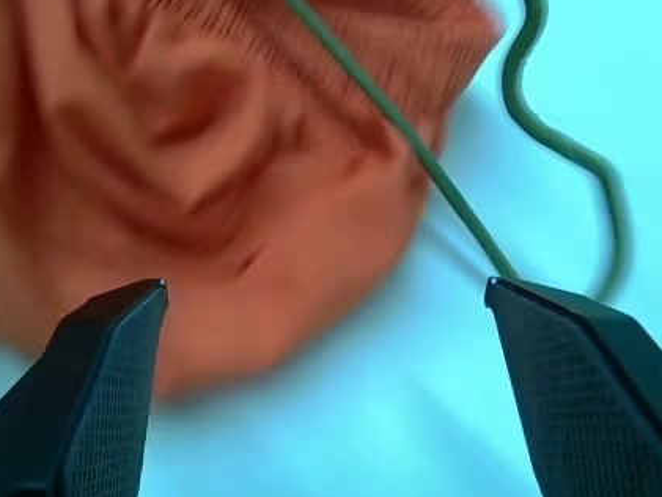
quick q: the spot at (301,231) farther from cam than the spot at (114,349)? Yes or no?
Yes.

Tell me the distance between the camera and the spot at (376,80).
About 17.7 centimeters.

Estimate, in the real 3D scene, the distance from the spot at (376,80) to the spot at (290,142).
About 3.1 centimeters.

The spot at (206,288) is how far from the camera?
About 15.2 centimeters.

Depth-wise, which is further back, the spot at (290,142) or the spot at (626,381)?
The spot at (290,142).

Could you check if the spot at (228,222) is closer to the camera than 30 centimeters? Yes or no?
Yes.

